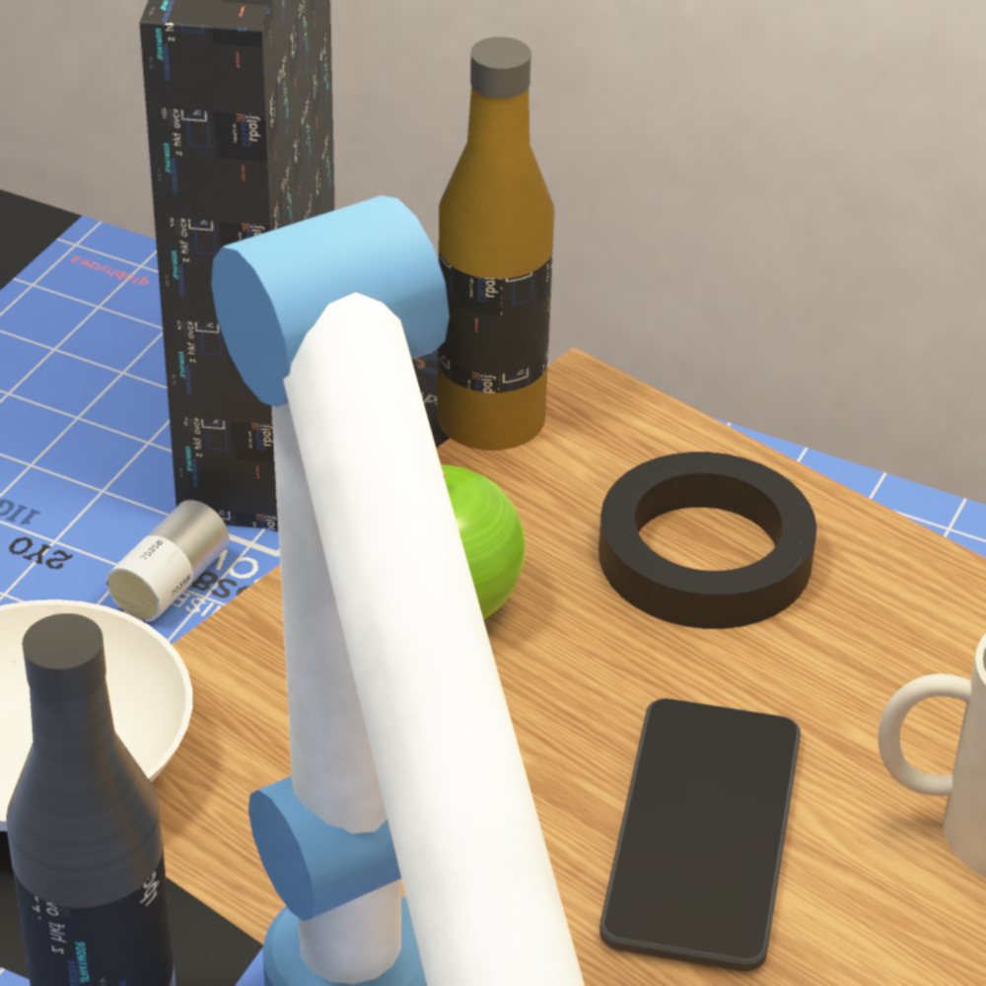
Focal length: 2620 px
- Quick one: pixel (480, 820) or the phone located at (702, 835), which is farther out from the camera?
- The phone located at (702, 835)
- Pixel (232, 572) closer than 7 feet to the lens?
- Yes
- When you look at this picture and think about how far things are from the camera, which would you say is nearer, pixel (338, 300) or pixel (833, 710)?
- Pixel (338, 300)
